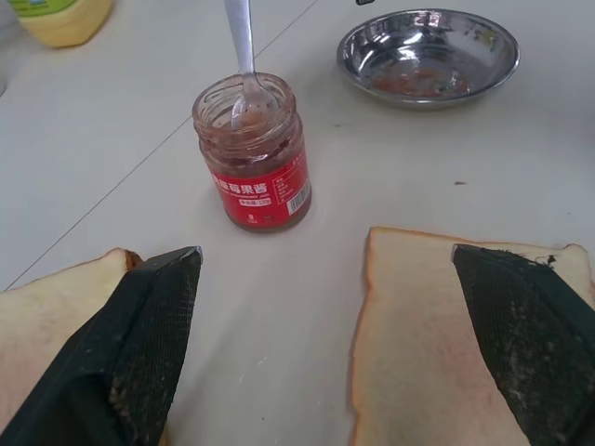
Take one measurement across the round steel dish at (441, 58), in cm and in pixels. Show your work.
Real size: about 13.9 cm
Edges: (337, 58), (519, 58)
Apparent size = 519 - 337 = 182 px
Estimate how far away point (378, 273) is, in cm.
20.0
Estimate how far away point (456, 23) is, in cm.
32.0
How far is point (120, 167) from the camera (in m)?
0.296
